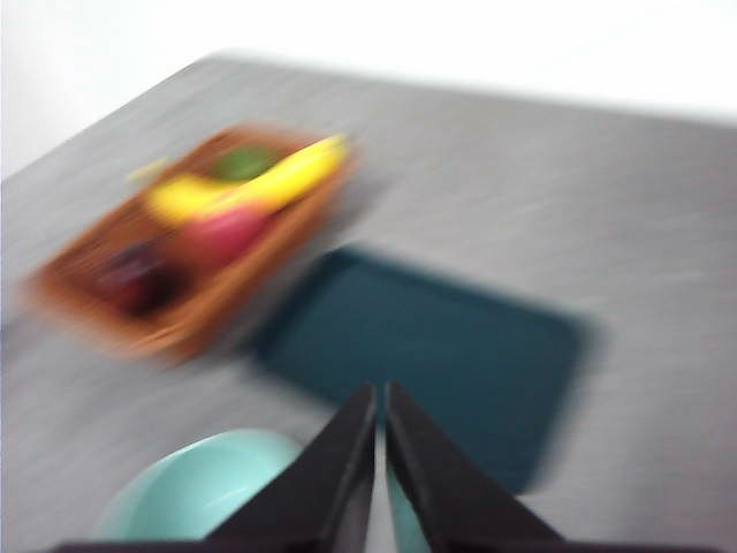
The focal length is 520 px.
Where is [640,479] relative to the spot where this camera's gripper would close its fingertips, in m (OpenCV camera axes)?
(0.173, 0.106, 0.222)

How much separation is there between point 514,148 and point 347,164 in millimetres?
223

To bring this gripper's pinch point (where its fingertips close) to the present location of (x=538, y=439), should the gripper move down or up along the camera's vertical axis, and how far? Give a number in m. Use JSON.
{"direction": "down", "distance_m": 0.086}

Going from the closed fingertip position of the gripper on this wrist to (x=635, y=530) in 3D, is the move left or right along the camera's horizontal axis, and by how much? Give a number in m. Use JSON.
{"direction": "right", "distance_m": 0.159}

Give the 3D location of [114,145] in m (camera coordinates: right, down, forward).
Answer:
(-0.393, -0.193, 0.780)

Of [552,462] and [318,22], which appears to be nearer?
[552,462]

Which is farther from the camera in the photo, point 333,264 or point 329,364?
point 333,264

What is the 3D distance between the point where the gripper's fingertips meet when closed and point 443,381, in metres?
0.300

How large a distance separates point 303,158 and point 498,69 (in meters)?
0.341

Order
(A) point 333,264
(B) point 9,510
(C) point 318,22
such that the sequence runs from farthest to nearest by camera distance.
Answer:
(C) point 318,22
(A) point 333,264
(B) point 9,510

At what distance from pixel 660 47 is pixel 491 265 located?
0.340 m

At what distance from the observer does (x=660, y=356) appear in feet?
1.342

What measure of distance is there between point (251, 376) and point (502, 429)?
211mm

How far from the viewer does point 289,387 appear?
431mm

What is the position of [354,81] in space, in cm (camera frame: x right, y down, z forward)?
(-3.7, -30.5, 81.7)

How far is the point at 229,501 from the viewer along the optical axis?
0.358 m

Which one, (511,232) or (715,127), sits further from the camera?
(715,127)

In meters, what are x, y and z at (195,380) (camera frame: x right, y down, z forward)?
(-0.158, 0.092, 0.451)

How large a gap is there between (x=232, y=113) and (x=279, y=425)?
0.558 meters

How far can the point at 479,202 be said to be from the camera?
57.6 cm

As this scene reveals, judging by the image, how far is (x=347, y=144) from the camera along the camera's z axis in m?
0.697

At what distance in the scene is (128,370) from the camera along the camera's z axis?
1.537ft

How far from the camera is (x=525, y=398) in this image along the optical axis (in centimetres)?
39.4

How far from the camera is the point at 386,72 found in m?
0.799

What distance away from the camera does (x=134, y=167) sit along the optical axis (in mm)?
725

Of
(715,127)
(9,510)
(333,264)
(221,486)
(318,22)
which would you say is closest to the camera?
(221,486)

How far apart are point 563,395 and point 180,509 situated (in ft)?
0.924
